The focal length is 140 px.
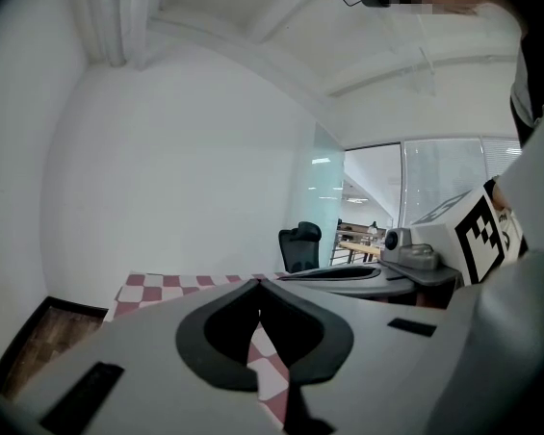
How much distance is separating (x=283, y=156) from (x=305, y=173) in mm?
358

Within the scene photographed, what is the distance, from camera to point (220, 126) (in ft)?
3.342

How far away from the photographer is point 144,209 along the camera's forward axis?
78.7 cm

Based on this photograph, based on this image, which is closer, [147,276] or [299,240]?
[147,276]

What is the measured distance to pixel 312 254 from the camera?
52.82 inches

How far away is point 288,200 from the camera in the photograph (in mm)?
1569

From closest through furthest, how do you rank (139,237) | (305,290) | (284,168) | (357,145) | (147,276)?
(305,290)
(147,276)
(139,237)
(284,168)
(357,145)

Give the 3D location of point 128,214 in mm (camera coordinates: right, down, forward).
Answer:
(-960, -9, 721)

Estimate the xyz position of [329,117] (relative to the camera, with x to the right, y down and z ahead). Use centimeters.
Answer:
(103.5, -170.6, 214.7)

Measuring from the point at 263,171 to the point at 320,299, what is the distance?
53.04 inches

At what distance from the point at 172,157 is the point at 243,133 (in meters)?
0.629

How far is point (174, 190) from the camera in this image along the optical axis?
89.5cm

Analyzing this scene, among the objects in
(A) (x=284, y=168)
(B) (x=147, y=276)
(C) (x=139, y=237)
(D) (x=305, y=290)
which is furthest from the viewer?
(A) (x=284, y=168)

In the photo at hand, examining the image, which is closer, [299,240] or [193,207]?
[193,207]

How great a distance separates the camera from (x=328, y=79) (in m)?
1.822

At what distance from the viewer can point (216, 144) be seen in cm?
102.5

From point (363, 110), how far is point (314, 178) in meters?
1.517

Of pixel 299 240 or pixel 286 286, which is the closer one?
pixel 286 286

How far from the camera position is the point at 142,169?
0.735 metres

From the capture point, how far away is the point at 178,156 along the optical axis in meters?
0.872

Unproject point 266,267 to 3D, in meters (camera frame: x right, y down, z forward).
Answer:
(-0.056, 0.526, 1.509)

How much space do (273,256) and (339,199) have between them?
1.336 meters

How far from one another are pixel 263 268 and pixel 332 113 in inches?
109.23
